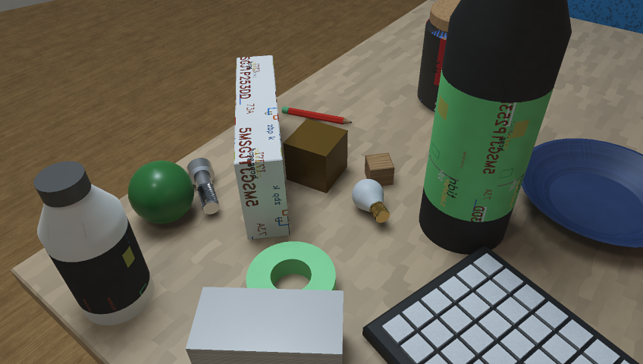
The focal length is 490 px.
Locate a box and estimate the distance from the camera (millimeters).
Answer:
(259,149), 384 millimeters

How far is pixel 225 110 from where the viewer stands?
1.93 meters

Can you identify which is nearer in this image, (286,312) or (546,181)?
(286,312)

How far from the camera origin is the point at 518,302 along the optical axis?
1.175 feet

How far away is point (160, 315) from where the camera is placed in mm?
374

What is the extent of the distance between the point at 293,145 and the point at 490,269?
20.4 centimetres

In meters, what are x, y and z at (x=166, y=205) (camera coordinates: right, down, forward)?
(-0.132, 0.020, 0.414)

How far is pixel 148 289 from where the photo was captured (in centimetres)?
37.9

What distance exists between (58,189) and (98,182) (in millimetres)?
1446

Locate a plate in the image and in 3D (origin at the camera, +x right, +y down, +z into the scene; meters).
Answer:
(589, 188), at (0.255, 0.006, 0.463)

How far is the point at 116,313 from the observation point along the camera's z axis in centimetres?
36.1

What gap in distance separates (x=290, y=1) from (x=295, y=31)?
39.4 cm

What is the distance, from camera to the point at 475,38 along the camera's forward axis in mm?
297

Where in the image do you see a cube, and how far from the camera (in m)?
(316, 155), 0.447 m

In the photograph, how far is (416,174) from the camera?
1.612 ft

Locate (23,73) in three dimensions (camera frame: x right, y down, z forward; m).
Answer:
(-1.343, -0.488, 2.194)

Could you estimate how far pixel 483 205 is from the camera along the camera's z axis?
37.3 centimetres

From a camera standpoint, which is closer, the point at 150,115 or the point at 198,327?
the point at 198,327

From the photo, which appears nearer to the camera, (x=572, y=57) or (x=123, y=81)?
(x=572, y=57)

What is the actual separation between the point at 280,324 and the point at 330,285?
0.07 m

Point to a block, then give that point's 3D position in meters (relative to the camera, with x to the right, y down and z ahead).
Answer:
(267, 327), at (-0.034, 0.091, 0.304)
